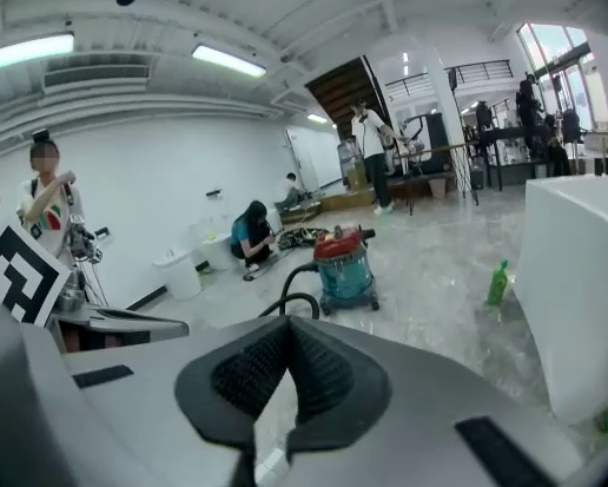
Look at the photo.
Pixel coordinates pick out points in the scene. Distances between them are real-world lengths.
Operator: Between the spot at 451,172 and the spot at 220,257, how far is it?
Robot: ~11.9 feet.
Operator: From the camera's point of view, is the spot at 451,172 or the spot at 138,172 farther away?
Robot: The spot at 451,172.
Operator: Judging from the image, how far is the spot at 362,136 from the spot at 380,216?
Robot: ~3.6 feet.
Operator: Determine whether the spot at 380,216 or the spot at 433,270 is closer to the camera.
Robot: The spot at 433,270.
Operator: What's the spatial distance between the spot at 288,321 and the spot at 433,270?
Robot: ~4.2 feet.
